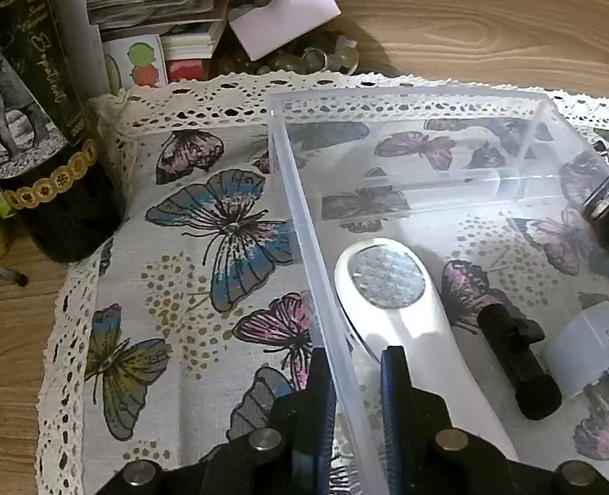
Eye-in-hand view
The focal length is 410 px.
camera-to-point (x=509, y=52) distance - 36 cm
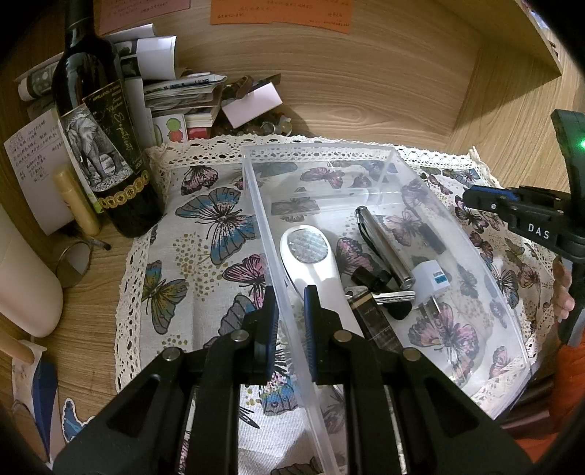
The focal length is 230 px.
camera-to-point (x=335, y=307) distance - 14 cm
